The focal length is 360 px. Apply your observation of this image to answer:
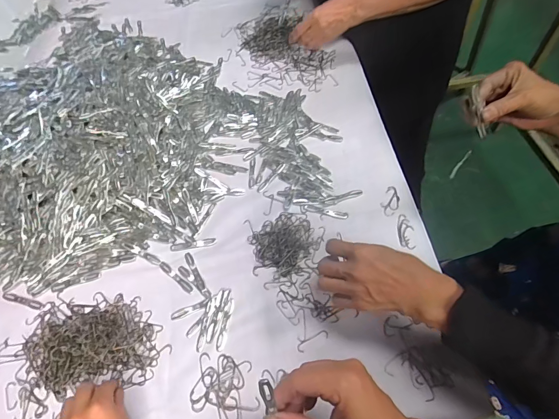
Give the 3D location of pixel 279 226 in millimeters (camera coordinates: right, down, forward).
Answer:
(0, 26, 562)

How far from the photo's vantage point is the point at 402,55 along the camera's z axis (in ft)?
3.72

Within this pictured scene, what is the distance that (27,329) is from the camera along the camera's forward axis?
0.49 meters

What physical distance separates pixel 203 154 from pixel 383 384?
1.503 feet

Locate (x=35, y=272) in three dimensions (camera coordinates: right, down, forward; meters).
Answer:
(-0.365, 0.094, 0.534)

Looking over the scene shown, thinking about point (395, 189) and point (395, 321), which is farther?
point (395, 189)

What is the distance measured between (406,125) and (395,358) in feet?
2.92

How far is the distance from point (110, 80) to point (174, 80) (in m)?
0.12

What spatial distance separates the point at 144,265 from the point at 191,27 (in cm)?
64.4

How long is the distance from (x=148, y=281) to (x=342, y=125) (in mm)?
431

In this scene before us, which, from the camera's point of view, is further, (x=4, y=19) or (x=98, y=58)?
(x=4, y=19)

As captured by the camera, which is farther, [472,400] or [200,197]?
[200,197]

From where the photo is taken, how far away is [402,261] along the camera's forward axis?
1.266 feet

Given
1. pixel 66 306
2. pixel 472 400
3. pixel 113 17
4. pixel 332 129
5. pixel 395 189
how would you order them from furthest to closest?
pixel 113 17 > pixel 332 129 > pixel 395 189 > pixel 66 306 > pixel 472 400

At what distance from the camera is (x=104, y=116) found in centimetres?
62.7

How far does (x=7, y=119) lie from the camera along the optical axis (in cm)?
69.2

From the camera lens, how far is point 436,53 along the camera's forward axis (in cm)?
97.1

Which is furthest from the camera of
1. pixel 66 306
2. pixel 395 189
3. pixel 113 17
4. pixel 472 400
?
pixel 113 17

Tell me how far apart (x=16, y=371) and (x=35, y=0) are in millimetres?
1023

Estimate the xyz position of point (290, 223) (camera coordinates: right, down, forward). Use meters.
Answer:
(0.017, 0.022, 0.559)

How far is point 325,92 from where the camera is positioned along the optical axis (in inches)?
28.82

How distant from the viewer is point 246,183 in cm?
62.1

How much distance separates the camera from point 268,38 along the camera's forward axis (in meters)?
0.82
